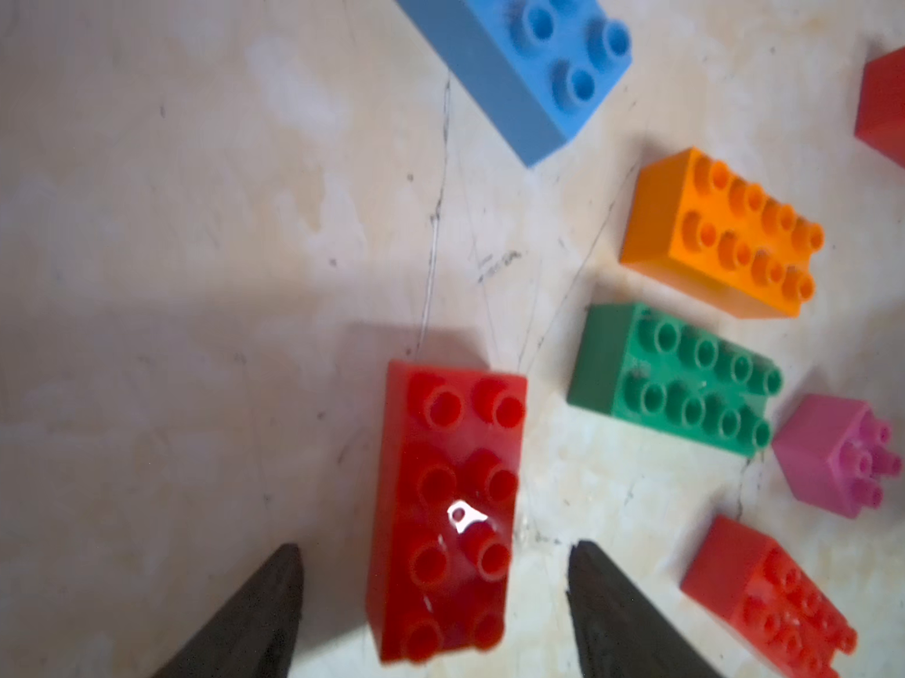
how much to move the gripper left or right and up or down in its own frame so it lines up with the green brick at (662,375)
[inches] 2.6 in to the right, 1.2 in up
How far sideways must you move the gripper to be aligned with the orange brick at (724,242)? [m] 0.088 m to the right
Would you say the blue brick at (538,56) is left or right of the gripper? right
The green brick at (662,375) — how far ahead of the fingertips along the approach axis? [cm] ~3.3 cm
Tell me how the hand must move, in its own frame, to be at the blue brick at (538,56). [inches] 1.0 in to the right, 4.1 in up, 2.0 in forward
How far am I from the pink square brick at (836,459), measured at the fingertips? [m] ~0.159 m
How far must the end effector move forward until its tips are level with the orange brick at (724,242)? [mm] ~56 mm
